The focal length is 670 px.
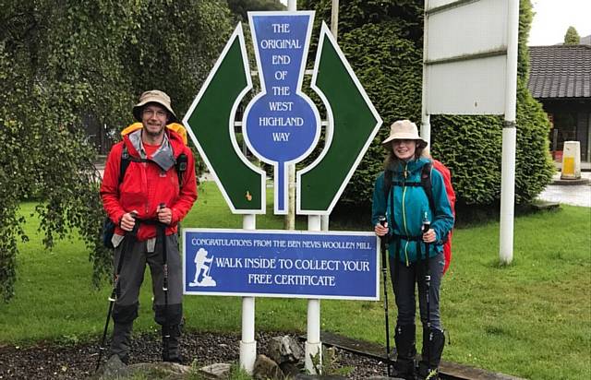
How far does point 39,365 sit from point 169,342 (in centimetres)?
119

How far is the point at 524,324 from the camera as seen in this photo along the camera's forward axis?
6109 millimetres

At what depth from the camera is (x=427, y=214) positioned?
411cm

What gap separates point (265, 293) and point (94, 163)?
7.31 ft

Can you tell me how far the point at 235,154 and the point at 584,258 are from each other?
19.9 ft

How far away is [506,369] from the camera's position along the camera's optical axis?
4.97 metres

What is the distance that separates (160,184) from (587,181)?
730 inches

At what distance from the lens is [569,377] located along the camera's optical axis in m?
4.81

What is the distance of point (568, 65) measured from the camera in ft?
85.9

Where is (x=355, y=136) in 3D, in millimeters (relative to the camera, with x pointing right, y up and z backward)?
(382, 346, -4312)

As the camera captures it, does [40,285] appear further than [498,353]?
Yes

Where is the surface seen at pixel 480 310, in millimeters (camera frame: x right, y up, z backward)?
(1814, -1181, -6590)

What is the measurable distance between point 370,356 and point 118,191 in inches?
89.7

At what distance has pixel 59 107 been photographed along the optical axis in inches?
187

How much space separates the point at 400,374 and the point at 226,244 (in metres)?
1.43

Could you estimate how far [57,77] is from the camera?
4.81 metres

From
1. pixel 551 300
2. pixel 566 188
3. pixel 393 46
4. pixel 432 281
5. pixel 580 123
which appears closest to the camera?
pixel 432 281

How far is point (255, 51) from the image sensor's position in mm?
4340

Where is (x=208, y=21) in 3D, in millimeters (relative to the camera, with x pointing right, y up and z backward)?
(-856, 1653, -6598)

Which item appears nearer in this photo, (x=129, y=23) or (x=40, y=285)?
(x=129, y=23)

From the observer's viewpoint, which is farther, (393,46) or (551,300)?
(393,46)

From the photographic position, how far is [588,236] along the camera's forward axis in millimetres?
10172

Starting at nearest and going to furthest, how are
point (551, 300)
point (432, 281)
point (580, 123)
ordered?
point (432, 281)
point (551, 300)
point (580, 123)
